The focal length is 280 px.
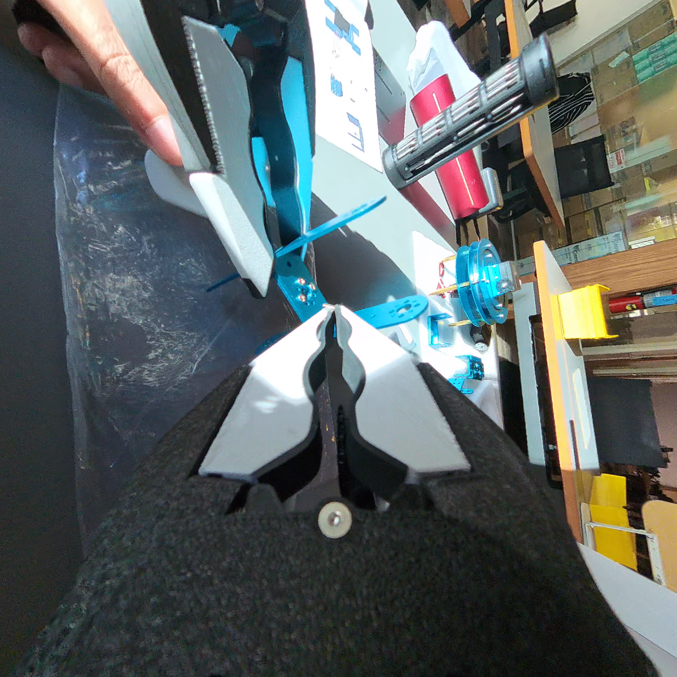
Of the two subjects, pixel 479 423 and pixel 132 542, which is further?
pixel 479 423

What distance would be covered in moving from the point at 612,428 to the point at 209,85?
213.9cm

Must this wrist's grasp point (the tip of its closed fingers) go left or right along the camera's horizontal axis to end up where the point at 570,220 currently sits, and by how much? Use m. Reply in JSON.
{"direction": "right", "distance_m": 2.883}

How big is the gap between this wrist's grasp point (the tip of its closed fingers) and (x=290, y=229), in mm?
54

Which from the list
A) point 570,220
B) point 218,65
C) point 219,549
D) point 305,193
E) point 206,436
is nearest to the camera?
point 219,549

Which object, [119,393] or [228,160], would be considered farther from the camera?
[119,393]

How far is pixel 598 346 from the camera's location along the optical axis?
498.3 cm

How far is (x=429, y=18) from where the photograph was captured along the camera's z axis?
183.2 cm

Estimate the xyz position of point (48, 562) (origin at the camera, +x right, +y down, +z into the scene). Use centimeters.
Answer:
(-13.4, 10.4, 13.1)

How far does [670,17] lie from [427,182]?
5.435m

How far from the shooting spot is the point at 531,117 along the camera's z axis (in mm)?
1302

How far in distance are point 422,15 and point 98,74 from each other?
3.819m

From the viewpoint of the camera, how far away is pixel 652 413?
4.773 feet

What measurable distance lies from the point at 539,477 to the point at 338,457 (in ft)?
3.720

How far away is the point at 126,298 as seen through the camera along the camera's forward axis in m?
0.166

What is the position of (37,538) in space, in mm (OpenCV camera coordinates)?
(-138, 92, 130)

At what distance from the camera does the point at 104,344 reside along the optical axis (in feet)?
0.512

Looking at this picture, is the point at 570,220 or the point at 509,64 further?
the point at 570,220

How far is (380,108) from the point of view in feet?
1.281

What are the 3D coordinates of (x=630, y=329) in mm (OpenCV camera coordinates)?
(4528, -134, 4403)

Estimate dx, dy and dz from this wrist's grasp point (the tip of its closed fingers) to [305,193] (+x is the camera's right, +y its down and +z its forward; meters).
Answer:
(-0.017, -0.065, 0.004)

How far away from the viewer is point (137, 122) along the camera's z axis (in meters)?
0.115

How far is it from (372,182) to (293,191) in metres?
0.248

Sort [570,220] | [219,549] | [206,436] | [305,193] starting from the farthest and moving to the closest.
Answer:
[570,220], [305,193], [206,436], [219,549]

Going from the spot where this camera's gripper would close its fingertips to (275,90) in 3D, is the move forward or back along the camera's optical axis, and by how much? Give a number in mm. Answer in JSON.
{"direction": "back", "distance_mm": 27}

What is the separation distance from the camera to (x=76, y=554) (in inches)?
5.43

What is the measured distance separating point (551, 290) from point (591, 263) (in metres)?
1.414
